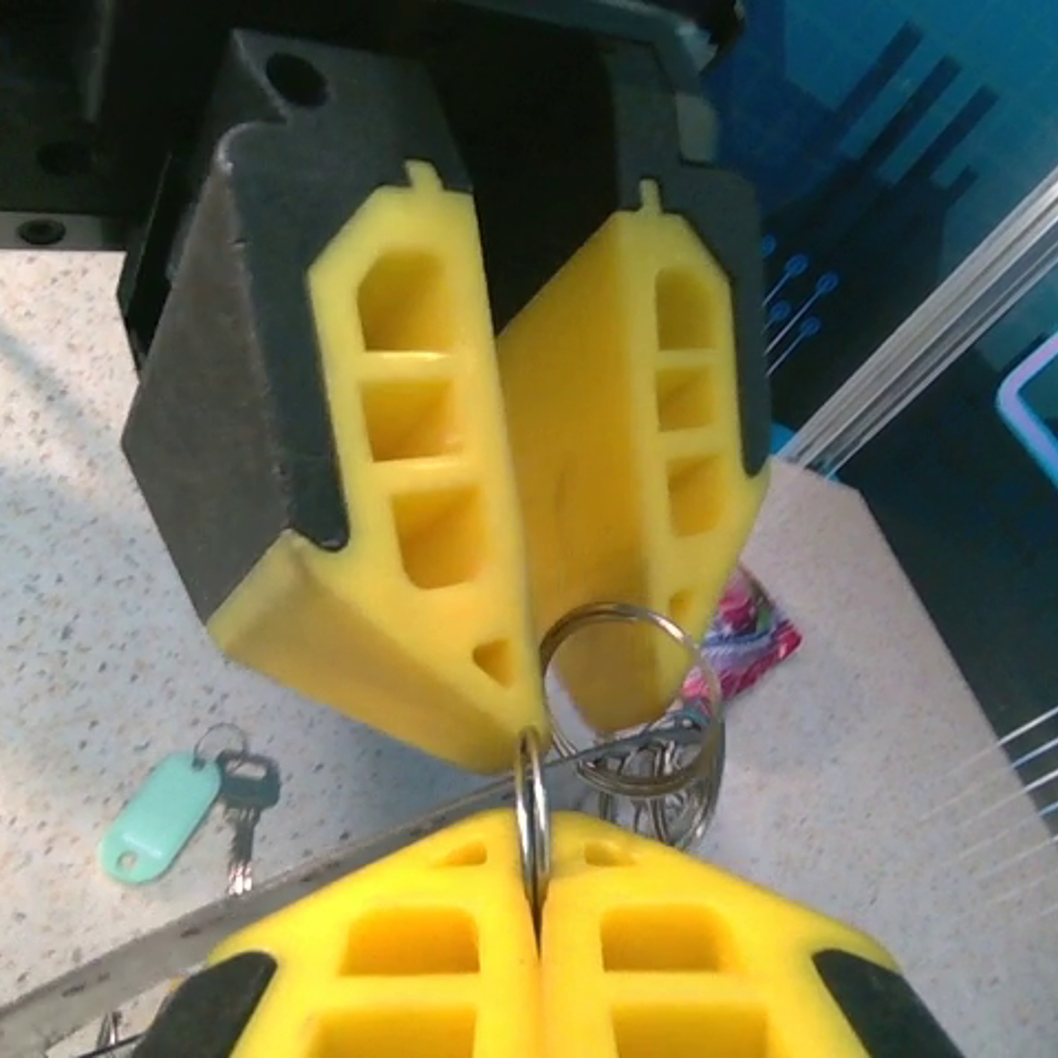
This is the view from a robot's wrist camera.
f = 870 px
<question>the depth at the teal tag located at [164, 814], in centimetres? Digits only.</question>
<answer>27.9</answer>
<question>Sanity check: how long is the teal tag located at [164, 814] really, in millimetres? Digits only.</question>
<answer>46</answer>
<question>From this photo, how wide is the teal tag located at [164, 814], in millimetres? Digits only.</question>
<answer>22</answer>
